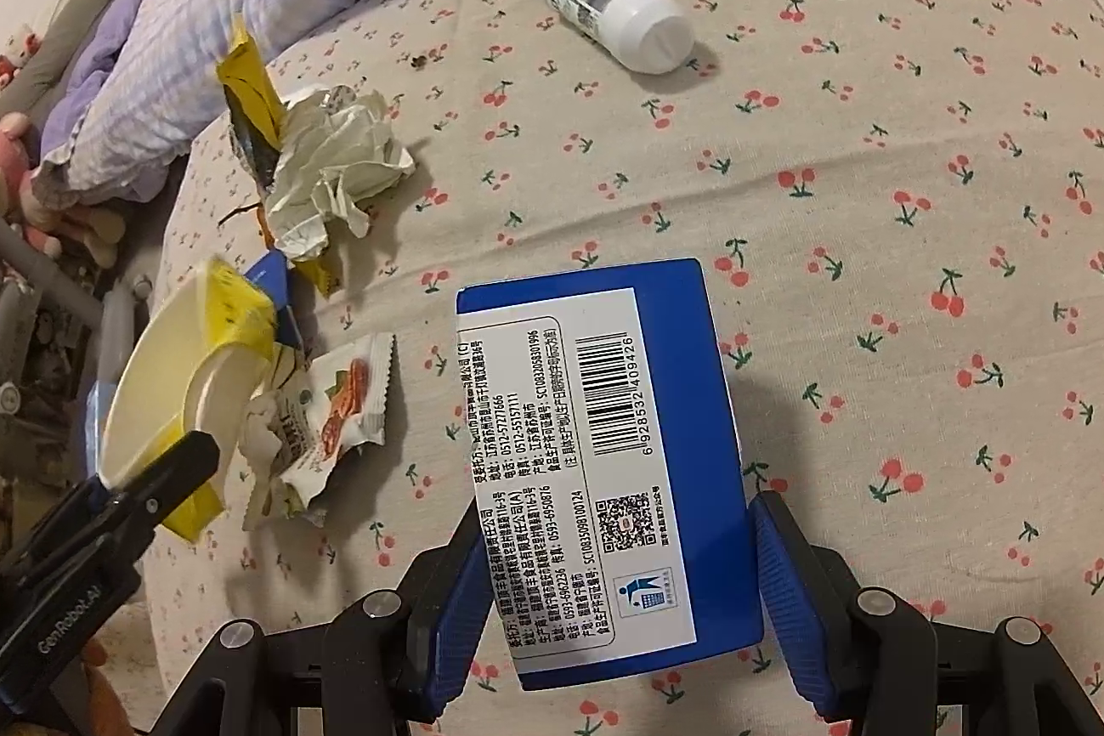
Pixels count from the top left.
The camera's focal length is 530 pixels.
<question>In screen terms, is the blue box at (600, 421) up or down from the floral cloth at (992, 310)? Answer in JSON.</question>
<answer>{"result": "down"}</answer>
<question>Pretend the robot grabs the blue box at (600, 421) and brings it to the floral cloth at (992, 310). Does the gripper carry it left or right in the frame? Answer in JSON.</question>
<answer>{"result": "right"}</answer>
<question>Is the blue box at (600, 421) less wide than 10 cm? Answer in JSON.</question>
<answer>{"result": true}</answer>
